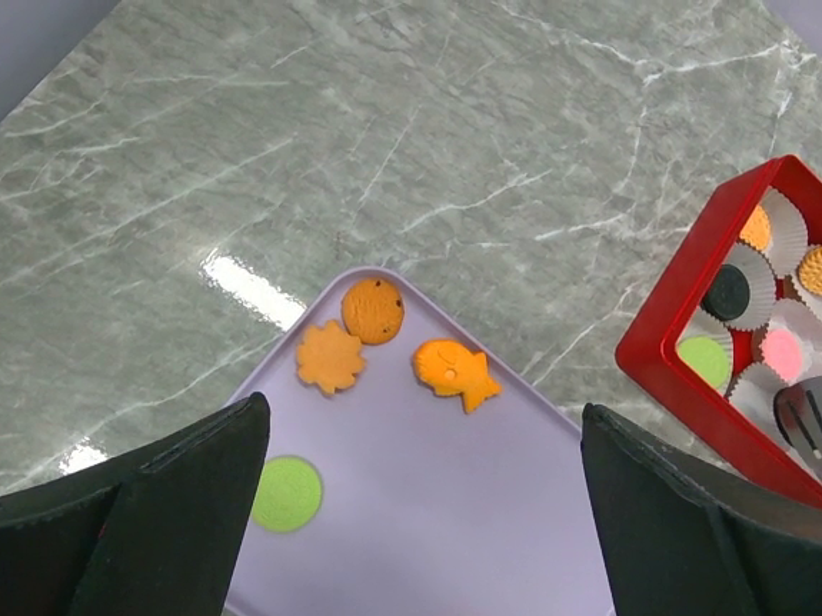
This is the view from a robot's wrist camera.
**Question:** To reach the green cookie at <290, 489> in this image, which way should the pink cookie at <782, 353> go vertically?
**Answer:** down

**Question:** Could you check whether the gripper is right or left of the green cookie at <290, 489> in this image?
**Answer:** right

**Question:** Which sideways direction, as seen in the image, moves the gripper away from the pink cookie at <782, 353>?
**Answer:** left

**Question:** Is the straight-line distance from the robot's fingertips to the tray at <452, 528> more than 0.4 meters?
**Answer:** no

